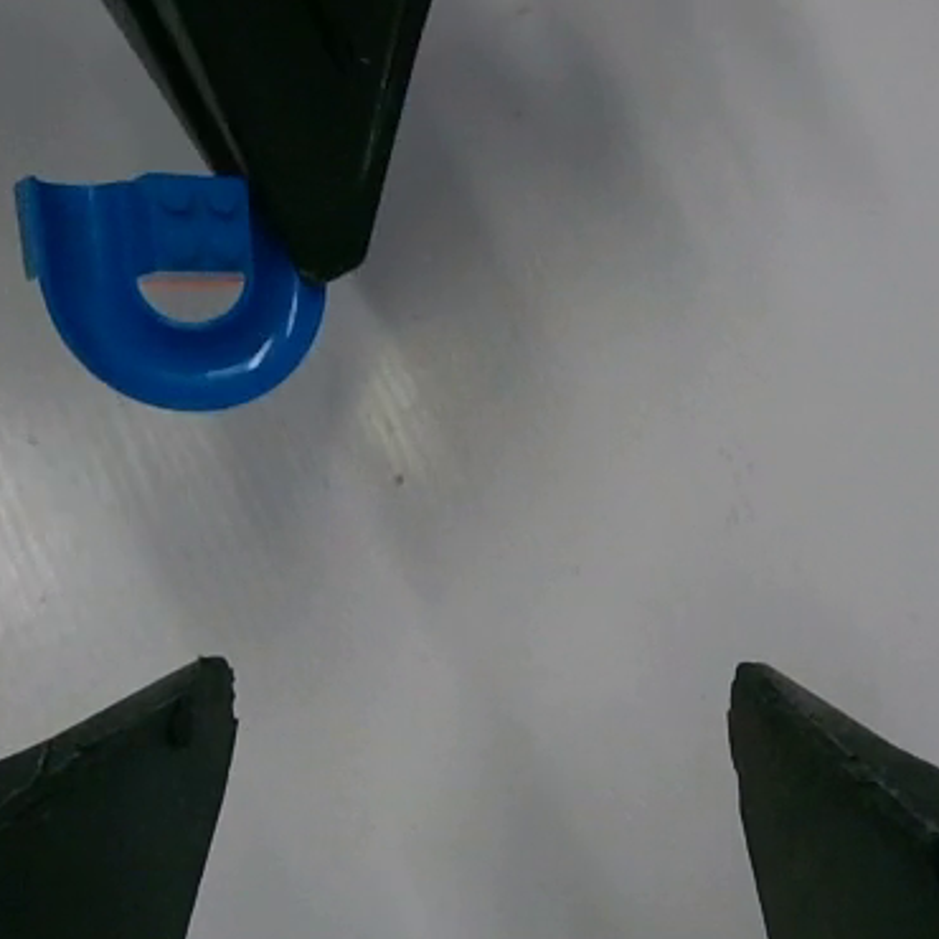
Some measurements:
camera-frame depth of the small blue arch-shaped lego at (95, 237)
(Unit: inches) 6.4
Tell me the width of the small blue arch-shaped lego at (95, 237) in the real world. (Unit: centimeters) 4.7
